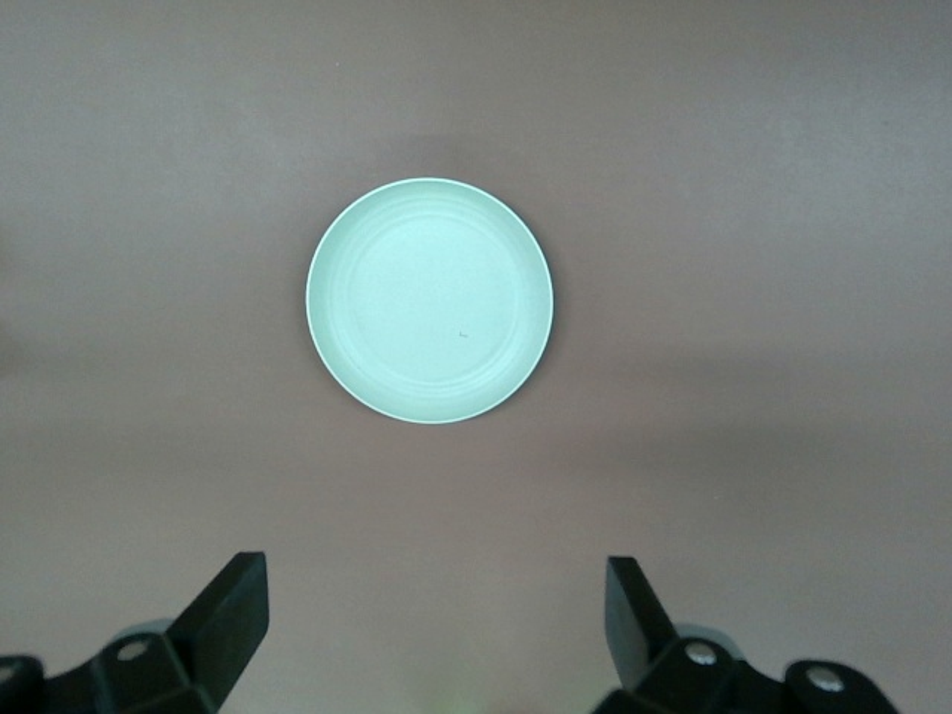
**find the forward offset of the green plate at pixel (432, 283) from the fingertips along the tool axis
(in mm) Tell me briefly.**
392 millimeters or so.

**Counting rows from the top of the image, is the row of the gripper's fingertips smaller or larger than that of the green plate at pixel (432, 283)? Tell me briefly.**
The row number is larger for the gripper's fingertips.

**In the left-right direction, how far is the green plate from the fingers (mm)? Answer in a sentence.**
It comes to 30 millimeters left.

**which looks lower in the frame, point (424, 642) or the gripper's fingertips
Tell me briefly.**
In the frame, point (424, 642) appears lower than the gripper's fingertips.

